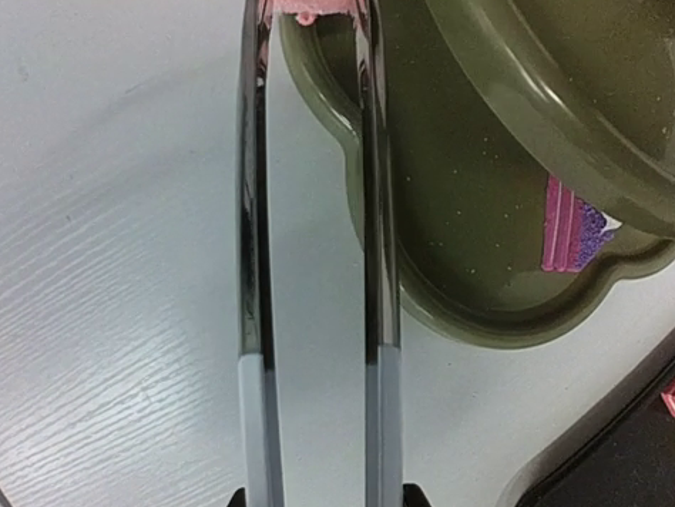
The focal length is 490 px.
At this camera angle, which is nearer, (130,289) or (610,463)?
(130,289)

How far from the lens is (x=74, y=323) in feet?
0.644

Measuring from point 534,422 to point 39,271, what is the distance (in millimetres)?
263

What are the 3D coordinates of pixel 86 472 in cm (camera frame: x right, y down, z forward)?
(-11.8, 10.3, 19.4)

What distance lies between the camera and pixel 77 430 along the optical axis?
194 mm

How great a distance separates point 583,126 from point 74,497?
0.818 feet

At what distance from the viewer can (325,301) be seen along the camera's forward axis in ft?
0.724

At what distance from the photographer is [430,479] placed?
0.754 feet

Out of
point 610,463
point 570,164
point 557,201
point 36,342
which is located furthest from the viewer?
point 610,463

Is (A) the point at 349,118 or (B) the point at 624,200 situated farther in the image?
(A) the point at 349,118

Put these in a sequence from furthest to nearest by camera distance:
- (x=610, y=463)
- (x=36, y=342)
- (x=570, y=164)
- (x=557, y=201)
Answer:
(x=610, y=463)
(x=557, y=201)
(x=36, y=342)
(x=570, y=164)

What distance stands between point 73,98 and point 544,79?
20.1cm

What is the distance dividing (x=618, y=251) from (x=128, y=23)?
287mm

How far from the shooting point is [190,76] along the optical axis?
210 millimetres

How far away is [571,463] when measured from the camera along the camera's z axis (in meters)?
0.229

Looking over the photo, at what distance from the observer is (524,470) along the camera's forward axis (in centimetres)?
24.2

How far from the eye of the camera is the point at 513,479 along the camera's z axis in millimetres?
241

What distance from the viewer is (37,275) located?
0.193 meters

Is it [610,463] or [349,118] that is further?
[610,463]

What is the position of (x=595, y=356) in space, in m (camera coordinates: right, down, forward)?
(0.151, 0.060, 0.255)

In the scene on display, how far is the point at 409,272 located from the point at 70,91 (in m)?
0.179

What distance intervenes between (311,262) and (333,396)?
0.063m

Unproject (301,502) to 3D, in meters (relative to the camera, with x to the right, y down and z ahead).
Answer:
(-0.017, 0.120, 0.215)
